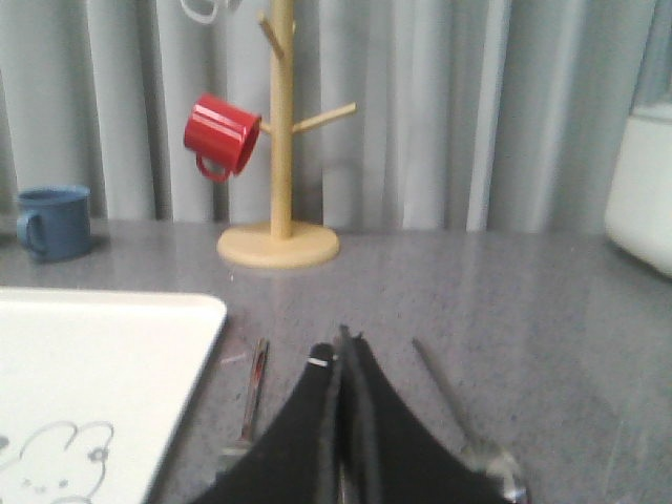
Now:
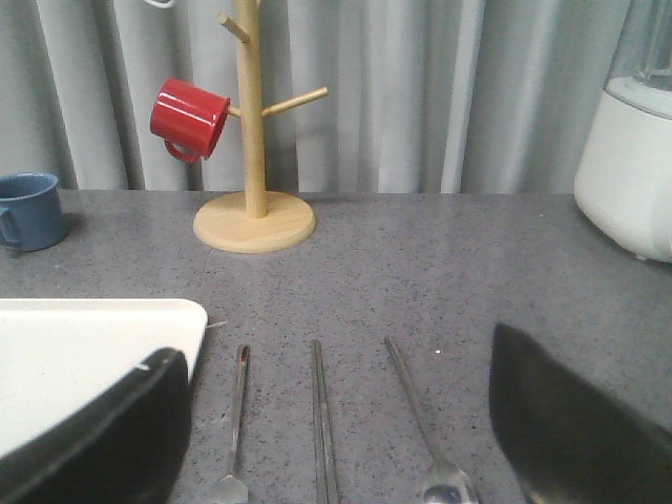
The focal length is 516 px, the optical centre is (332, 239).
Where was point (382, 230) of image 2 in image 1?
[408, 255]
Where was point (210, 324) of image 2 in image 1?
[228, 321]
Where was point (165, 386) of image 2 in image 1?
on the gripper
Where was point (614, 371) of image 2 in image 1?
[667, 375]
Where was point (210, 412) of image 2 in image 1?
[224, 394]
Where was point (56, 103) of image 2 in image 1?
[95, 136]
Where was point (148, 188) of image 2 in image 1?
[175, 219]
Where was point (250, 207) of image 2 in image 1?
[275, 227]
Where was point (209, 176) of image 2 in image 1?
[235, 209]
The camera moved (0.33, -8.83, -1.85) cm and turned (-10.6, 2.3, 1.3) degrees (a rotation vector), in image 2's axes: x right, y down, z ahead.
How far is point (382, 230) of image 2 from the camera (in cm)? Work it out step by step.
Match in image 1: (408, 255)
Lens distortion: small
With the camera's turn undone = (408, 255) rotated by (10.6, -2.3, -1.3) degrees = (387, 158)
Shift in y = 158 - 230 = -72 px
Pixels from centre = 158 - 239 = -81 px
Depth = (focal length * move down - pixels from centre * move ahead) / shift = (516 * (-8.83) - (-81) * (-1.85)) / (-72) = (-4556.28 - 149.85) / (-72) = -4706.13 / (-72) = 65.4 cm
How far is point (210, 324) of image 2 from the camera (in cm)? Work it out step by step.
Match in image 1: (228, 321)
Lens distortion: small
With the camera's turn undone = (228, 321) rotated by (10.6, -2.3, -1.3) degrees = (208, 228)
Shift in y = 228 - 324 = -96 px
Pixels from centre = 228 - 239 = -11 px
Depth = (focal length * move down - pixels from centre * move ahead) / shift = (516 * (-8.83) - (-11) * (-1.85)) / (-96) = (-4556.28 - 20.35) / (-96) = -4576.63 / (-96) = 47.7 cm
